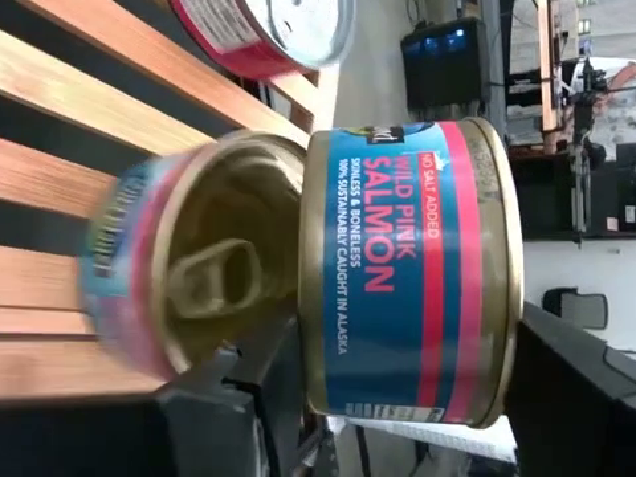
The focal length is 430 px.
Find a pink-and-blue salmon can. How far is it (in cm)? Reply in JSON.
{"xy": [411, 239], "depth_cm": 8.7}
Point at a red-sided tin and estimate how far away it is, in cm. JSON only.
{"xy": [268, 37], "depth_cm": 15.0}
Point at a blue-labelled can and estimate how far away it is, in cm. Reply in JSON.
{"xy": [211, 217], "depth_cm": 11.5}
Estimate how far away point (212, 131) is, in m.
0.172
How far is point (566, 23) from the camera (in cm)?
250.3
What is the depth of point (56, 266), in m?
0.121
